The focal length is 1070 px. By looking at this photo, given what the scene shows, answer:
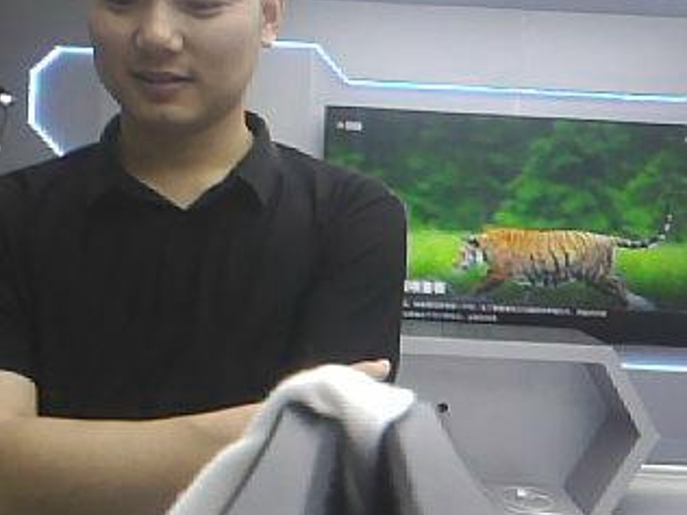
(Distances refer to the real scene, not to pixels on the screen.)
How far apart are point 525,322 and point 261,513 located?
4129 millimetres

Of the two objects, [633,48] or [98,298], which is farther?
[633,48]

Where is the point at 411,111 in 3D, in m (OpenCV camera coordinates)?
(0.270, -0.575, 4.205)

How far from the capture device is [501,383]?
3619 millimetres

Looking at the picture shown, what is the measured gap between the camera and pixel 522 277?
4.163 metres

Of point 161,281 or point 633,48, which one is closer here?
point 161,281

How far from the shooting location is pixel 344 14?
4.229 meters

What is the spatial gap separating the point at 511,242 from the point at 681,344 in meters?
0.754

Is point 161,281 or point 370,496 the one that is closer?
point 370,496

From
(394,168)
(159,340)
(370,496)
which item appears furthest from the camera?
(394,168)

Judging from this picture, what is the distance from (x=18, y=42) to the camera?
14.863 feet

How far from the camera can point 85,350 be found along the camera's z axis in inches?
38.74

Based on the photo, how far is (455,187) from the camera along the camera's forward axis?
13.726 feet

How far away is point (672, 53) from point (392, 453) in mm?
4412

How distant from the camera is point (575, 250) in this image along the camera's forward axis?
4184 millimetres

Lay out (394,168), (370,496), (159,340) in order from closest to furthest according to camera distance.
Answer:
(370,496) → (159,340) → (394,168)

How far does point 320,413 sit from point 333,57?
418.5cm

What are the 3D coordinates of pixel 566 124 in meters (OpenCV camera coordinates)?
(0.882, -0.526, 4.226)

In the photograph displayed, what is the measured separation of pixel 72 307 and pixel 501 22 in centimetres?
351.7

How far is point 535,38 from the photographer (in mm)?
4246

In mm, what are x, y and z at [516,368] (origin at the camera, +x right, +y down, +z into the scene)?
(579, 370, 3624)

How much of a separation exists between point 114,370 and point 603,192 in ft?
11.381

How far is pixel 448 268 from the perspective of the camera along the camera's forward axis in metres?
4.151
